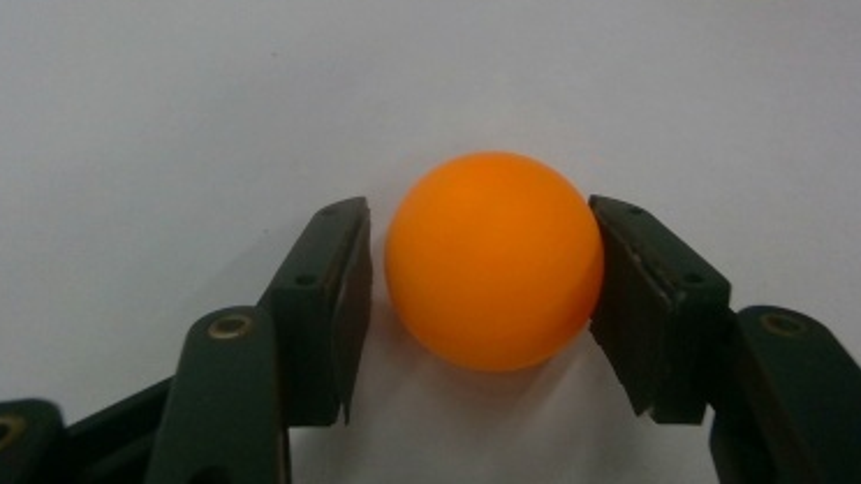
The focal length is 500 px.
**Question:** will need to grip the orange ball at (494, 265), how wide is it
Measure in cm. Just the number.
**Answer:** 3.2

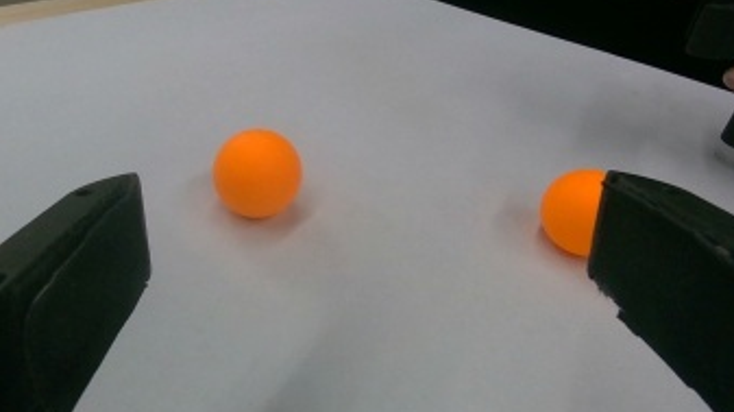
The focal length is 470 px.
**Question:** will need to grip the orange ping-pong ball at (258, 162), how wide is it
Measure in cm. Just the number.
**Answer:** 3.8

